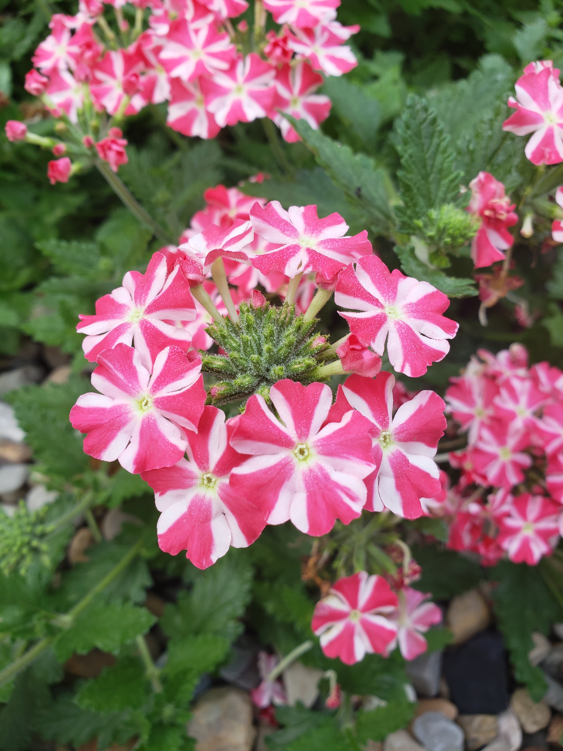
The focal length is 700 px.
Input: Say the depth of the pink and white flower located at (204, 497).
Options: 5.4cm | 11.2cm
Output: 11.2cm
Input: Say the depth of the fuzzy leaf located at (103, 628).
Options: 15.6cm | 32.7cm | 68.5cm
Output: 15.6cm
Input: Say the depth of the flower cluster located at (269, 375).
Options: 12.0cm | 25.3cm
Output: 12.0cm
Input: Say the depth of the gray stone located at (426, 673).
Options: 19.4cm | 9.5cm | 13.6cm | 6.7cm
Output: 19.4cm
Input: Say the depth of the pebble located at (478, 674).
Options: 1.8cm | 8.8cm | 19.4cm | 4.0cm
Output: 19.4cm
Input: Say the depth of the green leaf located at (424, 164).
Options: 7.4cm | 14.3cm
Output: 14.3cm
